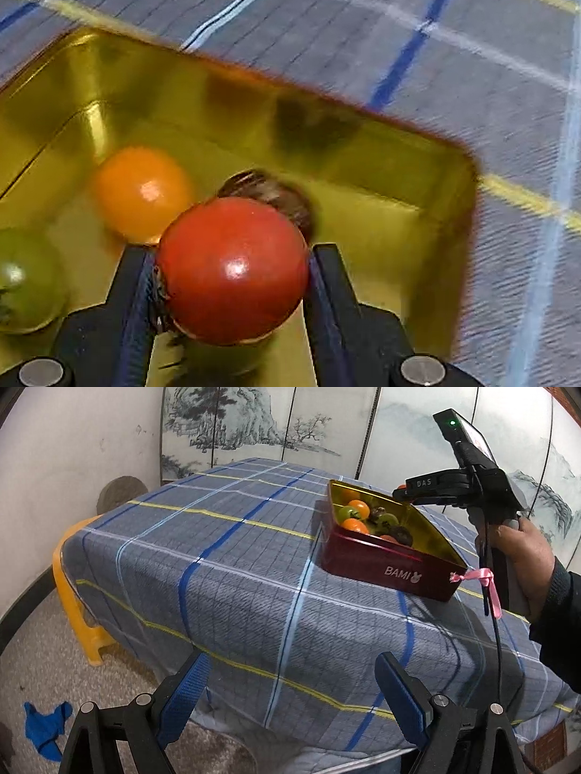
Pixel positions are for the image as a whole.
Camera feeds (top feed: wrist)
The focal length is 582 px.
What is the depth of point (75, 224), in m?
0.227
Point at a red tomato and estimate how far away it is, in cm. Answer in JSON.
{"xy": [232, 272], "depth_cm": 10.5}
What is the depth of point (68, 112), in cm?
25.6
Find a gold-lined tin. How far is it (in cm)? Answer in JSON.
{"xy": [386, 148], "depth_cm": 22.5}
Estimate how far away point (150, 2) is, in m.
0.347
